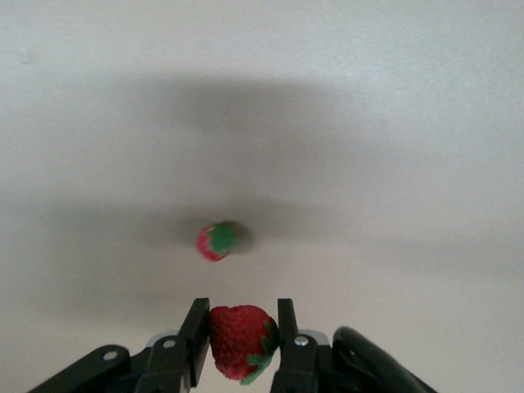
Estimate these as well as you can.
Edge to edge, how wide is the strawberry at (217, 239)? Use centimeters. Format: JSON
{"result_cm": 3.7}
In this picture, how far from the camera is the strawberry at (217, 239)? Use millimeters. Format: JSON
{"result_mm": 268}
